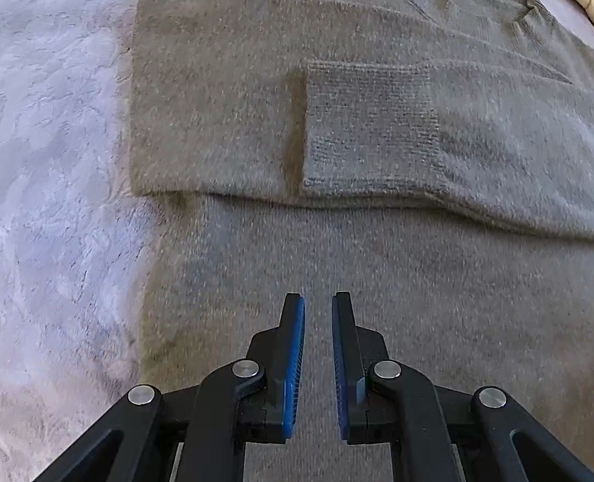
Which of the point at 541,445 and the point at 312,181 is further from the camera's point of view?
the point at 312,181

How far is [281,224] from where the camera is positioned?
0.168 meters

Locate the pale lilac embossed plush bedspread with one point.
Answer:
(15, 115)

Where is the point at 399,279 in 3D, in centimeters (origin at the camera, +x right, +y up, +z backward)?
(5.2, -2.0, -16.8)

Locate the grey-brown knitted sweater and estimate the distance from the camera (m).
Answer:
[370, 126], 0.171 m

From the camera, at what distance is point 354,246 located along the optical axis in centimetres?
17.0

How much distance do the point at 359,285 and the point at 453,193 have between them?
0.226ft

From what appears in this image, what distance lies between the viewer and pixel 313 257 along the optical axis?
6.53 inches

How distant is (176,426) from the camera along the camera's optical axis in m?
0.065

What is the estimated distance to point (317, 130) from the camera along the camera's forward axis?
168 mm

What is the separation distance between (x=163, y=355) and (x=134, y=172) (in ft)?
0.305

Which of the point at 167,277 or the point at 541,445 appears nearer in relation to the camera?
the point at 541,445

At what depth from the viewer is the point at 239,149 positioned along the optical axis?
0.551 ft

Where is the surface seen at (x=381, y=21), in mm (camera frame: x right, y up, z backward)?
(52, 137, -176)

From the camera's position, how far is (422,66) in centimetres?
17.0

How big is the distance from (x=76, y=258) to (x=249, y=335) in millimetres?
98

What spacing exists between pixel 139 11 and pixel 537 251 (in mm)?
300

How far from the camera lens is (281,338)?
0.092 m

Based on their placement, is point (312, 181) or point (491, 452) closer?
point (491, 452)
